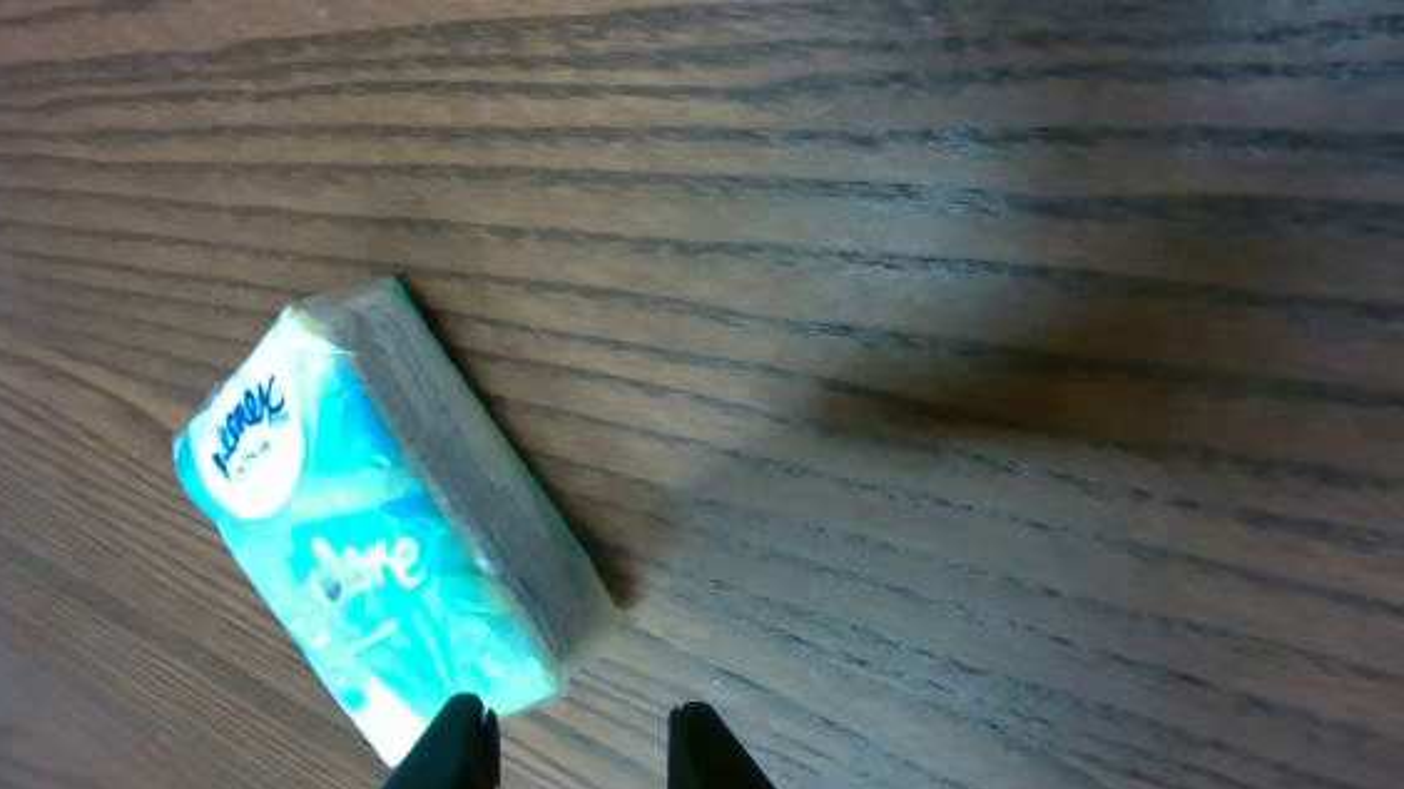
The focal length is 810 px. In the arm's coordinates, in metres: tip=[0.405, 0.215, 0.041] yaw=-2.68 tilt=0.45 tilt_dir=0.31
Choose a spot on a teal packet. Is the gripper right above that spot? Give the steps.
Teal packet: pixel (407, 551)
Spot straight below the gripper: (723, 567)
Error right in the picture ≈ -0.041 m
Error up in the picture ≈ 0.007 m
Picture right, in the arm's axes = (cos(yaw), sin(yaw)) = (cos(-2.68), sin(-2.68)) = (-0.895, -0.445)
Picture up, in the arm's axes = (-sin(yaw), cos(yaw)) = (0.445, -0.895)
Move = error right × picture right + error up × picture up = -0.041 × (-0.895, -0.445) + 0.007 × (0.445, -0.895) = (0.040, 0.012) m
Goal = tip + move = (0.405, 0.215) + (0.040, 0.012) = (0.445, 0.227) m
Distance to move = √(0.040² + 0.012²) = 0.042 m
Lined up (within 0.02 m)? 0.042 ≥ 0.02, so no
